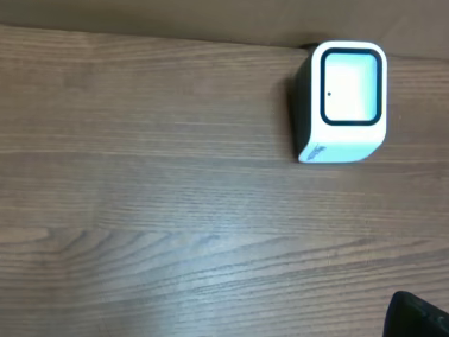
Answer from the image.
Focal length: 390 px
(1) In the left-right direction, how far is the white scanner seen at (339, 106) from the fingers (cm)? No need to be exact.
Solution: 18 cm to the right
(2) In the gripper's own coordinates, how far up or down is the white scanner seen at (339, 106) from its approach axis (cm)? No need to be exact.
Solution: 4 cm down
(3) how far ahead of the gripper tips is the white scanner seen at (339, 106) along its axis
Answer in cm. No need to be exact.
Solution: 34 cm
